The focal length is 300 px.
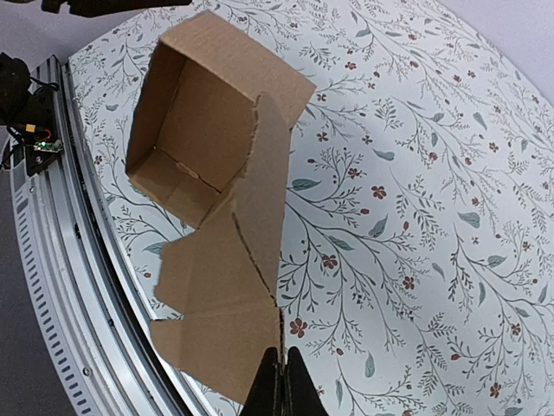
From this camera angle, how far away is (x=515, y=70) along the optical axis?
1.269 feet

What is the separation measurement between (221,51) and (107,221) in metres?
0.264

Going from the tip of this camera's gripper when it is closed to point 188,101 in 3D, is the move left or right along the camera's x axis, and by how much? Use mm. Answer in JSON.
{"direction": "left", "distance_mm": 72}

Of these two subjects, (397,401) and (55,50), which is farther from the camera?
(55,50)

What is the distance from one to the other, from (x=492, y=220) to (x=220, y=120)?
0.330 m

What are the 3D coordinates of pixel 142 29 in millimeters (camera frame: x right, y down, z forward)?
(-257, -335, 449)

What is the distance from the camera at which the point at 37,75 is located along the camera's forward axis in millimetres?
439

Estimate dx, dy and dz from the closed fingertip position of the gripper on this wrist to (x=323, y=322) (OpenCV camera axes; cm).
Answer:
(4.3, 6.2, 18.0)

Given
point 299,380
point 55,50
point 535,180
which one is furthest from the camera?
point 55,50

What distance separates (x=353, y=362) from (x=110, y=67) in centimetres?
56.1

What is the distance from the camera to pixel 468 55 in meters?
0.395

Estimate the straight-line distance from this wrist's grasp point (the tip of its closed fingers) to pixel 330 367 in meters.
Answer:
0.201

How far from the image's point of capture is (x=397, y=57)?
1.281 feet

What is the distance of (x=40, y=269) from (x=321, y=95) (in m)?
0.443

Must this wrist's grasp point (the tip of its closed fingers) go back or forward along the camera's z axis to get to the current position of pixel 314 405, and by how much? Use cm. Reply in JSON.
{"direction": "back", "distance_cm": 3.4}

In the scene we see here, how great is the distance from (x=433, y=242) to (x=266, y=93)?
0.249 metres

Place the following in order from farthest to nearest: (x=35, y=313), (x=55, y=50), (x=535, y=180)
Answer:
(x=55, y=50) > (x=535, y=180) > (x=35, y=313)

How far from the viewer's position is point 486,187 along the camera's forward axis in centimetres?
31.2

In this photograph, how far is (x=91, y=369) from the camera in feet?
0.837

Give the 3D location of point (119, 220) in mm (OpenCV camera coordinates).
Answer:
(-190, 17, 318)

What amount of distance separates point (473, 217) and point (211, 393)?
1.152ft

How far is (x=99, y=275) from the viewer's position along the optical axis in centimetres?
29.6

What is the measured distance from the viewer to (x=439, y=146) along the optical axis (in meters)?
0.335

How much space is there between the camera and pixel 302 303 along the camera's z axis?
280 millimetres

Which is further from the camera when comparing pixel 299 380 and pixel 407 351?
pixel 407 351

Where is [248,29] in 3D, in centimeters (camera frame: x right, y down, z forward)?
(-4.8, -28.7, 42.2)

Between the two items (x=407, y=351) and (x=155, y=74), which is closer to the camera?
(x=155, y=74)
